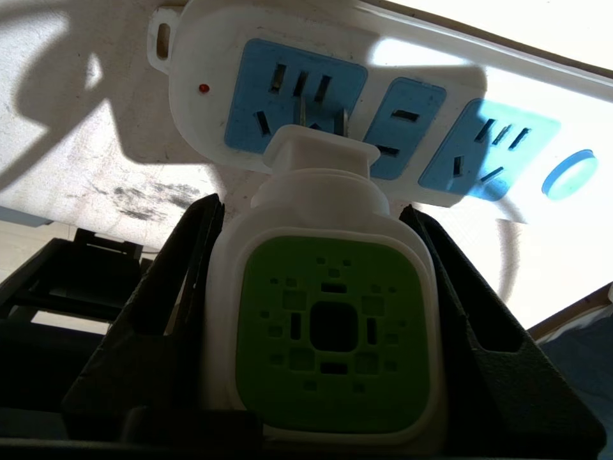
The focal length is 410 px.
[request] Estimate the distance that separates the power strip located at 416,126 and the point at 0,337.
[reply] approx. 15.3 in
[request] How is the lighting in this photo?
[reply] Bright sunlight with strong, dark shadows
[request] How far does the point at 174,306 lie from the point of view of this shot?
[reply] approx. 3.5 in
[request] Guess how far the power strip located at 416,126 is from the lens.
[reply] approx. 5.1 in
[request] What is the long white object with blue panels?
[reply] A power strip
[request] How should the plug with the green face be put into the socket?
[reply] Grip its body firmly, line the metal prongs up with the slots, and push straight in without touching the prongs.
